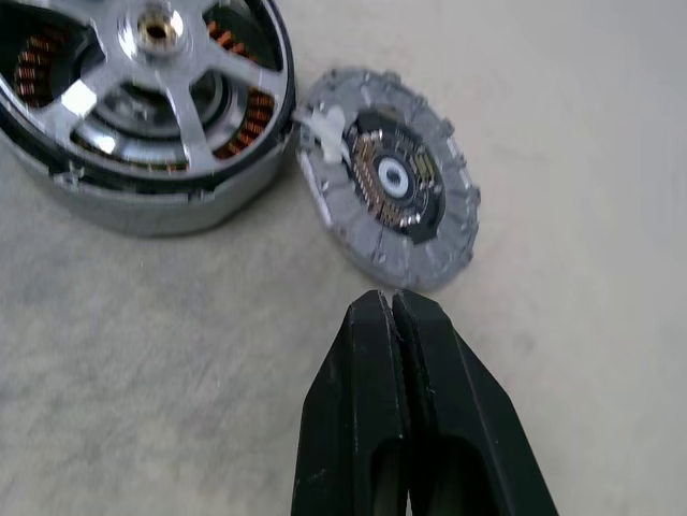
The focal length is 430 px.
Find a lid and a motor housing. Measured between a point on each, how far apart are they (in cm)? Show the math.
Lid: pixel (392, 183), depth ≈ 15.6 cm
Motor housing: pixel (141, 210), depth ≈ 11.4 cm
Offset across the image ≈ 7.5 cm
Depth offset = 15.6 - 11.4 = 4.2 cm
Distance = sqrt(offset across the image^2 + depth offset^2) = sqrt(7.5^2 + 4.2^2) = 8.6 cm
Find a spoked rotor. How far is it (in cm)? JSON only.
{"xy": [161, 66], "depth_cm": 11.2}
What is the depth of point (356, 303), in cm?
8.6
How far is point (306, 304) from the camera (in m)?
0.145
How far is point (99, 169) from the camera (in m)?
0.103
